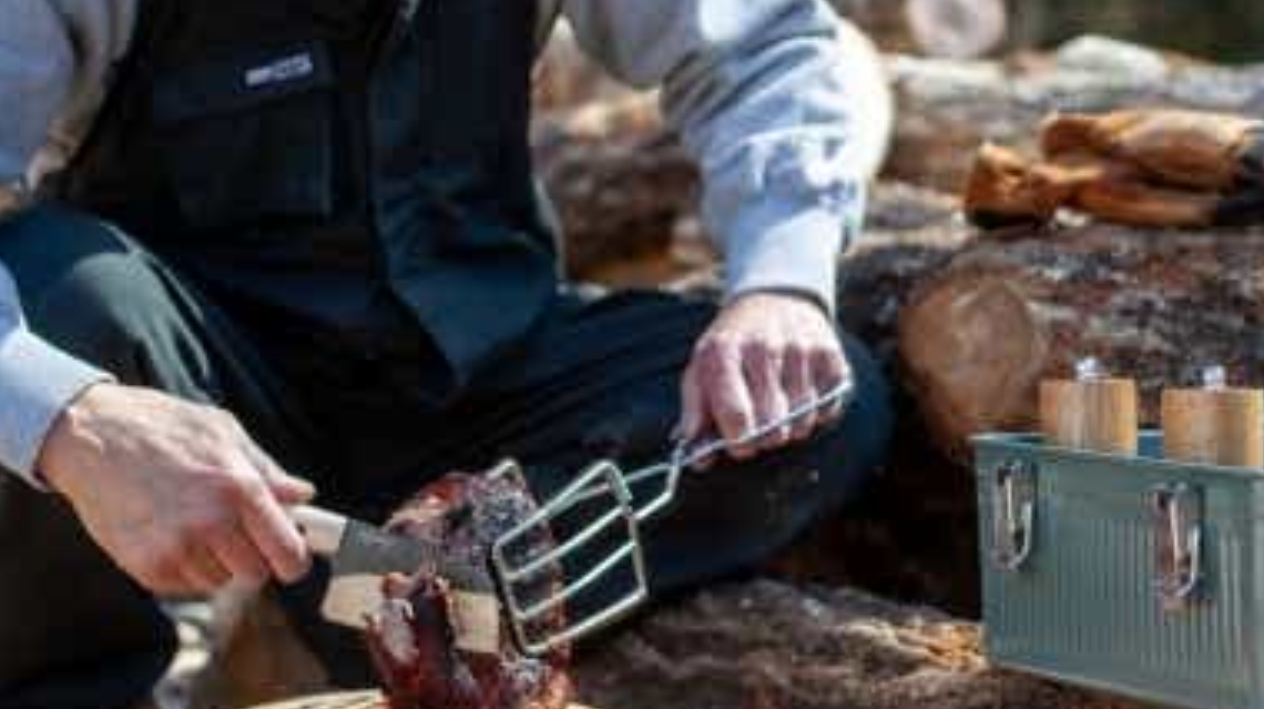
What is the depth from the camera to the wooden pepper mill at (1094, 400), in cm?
294.1
